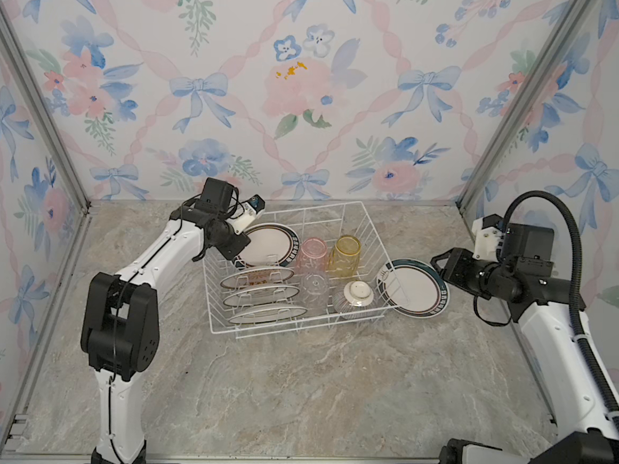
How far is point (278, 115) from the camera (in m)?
1.04
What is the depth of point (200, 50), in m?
0.91
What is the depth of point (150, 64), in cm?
94.4
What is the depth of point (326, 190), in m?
1.24
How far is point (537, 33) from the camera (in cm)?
87.2
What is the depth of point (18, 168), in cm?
92.9
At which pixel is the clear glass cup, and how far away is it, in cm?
(227, 357), 92.1 cm
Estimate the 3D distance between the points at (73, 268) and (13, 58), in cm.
52.7
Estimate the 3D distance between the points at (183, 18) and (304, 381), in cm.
83.5
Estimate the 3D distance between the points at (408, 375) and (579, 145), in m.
0.60
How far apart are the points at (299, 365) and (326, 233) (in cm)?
41.4
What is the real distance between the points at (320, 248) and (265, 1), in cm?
55.8
